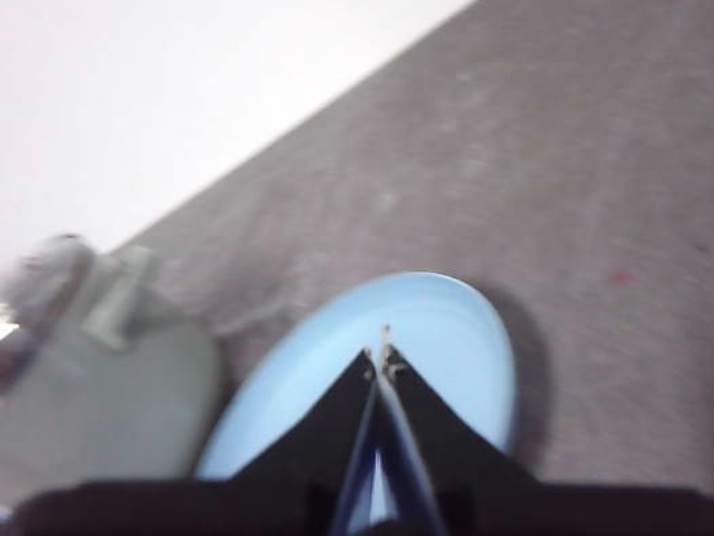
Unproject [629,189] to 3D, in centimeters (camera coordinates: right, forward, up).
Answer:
(14.6, 32.3, 4.2)

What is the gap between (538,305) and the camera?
0.31 meters

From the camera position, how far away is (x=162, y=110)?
2.836 ft

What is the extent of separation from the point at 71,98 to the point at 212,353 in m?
0.60

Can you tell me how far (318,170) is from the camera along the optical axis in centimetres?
66.0

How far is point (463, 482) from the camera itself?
0.08m

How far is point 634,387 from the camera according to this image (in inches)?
9.67

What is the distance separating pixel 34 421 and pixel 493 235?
27.4cm

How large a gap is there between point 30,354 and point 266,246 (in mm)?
293

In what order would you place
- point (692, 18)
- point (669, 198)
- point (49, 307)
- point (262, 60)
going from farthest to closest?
point (262, 60) → point (692, 18) → point (49, 307) → point (669, 198)

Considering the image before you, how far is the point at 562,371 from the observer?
0.27 meters

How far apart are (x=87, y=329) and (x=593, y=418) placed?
0.888 ft

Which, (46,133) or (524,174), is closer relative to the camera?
(524,174)

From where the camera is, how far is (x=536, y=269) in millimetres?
329

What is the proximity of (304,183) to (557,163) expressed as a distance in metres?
0.33

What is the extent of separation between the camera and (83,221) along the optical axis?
3.346 feet

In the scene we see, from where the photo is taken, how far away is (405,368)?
116 millimetres

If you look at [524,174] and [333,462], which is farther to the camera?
[524,174]

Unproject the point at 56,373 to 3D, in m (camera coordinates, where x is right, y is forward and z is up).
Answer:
(-0.160, 0.337, -0.056)

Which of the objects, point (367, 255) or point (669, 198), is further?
point (367, 255)

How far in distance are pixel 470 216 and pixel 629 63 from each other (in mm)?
150

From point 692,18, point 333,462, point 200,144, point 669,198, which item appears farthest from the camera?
point 200,144

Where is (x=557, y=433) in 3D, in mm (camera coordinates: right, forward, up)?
(83, 255, -69)
